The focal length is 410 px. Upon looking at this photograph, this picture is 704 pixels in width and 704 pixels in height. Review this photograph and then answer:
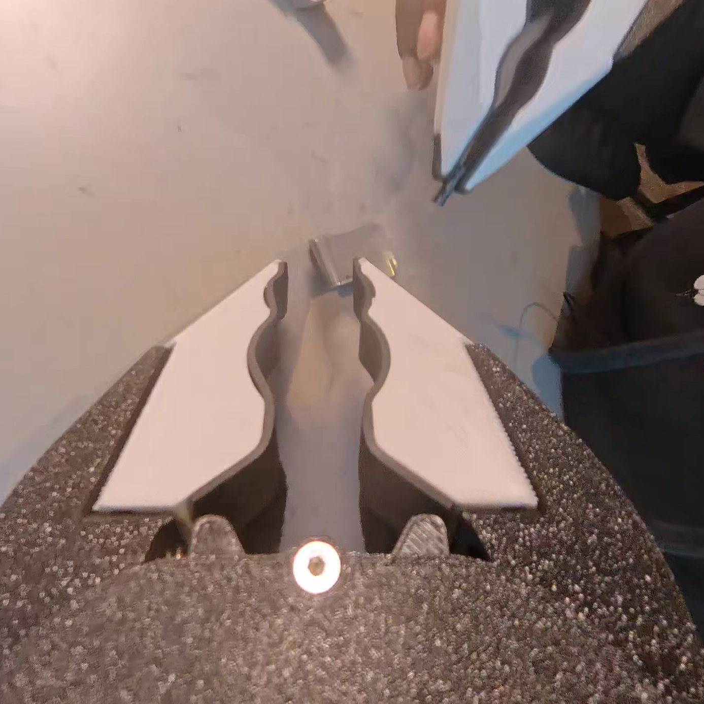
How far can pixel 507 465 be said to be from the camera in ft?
0.241

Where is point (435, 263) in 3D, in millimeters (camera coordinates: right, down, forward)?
(45, -49, 221)

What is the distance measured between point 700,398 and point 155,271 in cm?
25.5

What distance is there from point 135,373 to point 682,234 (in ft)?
1.058

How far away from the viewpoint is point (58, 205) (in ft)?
0.399

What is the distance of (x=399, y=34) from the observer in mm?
164

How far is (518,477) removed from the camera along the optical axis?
0.235 ft

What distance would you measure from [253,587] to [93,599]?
1.9 centimetres

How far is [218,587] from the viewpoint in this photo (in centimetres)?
5.3

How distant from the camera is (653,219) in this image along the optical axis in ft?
1.317

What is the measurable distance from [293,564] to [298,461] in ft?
0.345

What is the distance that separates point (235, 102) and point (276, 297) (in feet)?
0.362

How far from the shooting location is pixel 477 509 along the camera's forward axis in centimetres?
6.7

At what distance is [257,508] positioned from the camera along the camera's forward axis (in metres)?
0.076

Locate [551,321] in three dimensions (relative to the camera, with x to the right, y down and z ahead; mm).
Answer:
(129, -22, 276)

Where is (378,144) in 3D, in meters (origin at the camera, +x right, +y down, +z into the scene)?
(0.014, -0.112, 0.209)

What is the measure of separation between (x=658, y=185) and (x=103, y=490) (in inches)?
20.00

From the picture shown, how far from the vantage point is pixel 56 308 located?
11.9 cm
